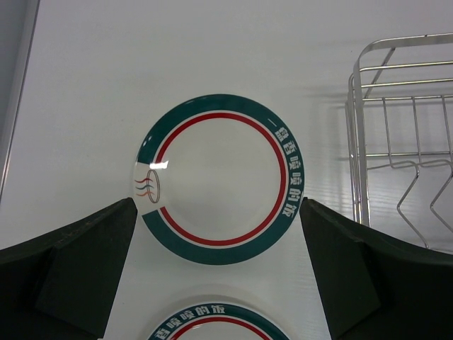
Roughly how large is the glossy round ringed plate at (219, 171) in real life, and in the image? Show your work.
Actual span ~ 19.7 cm
Edge pixels: (158, 240), (279, 119)
Apparent span = sqrt((279 - 158)**2 + (240 - 119)**2) = 171 px
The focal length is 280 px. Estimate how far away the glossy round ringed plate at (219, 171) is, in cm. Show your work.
Distance = focal length * actual span / apparent span = 280 * 19.7 / 171 = 32.3 cm
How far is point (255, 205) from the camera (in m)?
0.325
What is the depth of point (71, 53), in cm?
39.2
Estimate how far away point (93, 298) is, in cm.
10.5
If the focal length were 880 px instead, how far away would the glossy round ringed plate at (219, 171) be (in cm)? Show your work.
Distance = focal length * actual span / apparent span = 880 * 19.7 / 171 = 101.4 cm
